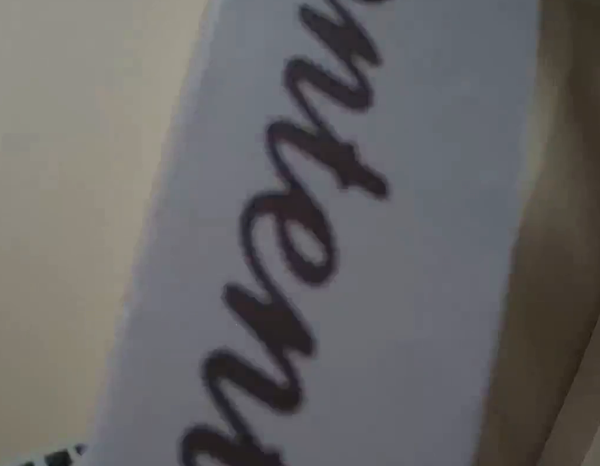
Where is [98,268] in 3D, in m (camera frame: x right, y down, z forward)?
(-0.538, 0.092, 1.491)

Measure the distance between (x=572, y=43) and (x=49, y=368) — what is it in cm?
169.8

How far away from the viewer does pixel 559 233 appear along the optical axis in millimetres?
1654

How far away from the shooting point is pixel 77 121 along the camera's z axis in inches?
57.40

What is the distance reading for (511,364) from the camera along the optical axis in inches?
65.73

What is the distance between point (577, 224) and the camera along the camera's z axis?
5.437 ft

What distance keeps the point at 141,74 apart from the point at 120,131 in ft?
0.51

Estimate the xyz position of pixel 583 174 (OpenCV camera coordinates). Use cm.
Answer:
(78.3, -16.4, 164.9)

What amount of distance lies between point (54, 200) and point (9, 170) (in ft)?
0.49

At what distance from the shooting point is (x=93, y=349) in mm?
1505

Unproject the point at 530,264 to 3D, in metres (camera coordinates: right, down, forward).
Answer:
(0.639, 0.084, 1.651)

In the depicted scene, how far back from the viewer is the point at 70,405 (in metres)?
1.51

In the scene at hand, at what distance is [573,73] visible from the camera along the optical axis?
1622 mm

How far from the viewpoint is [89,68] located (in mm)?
1450

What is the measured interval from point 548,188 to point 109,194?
3.906 feet

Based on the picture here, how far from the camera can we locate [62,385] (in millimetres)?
1503

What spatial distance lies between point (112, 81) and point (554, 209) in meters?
1.24
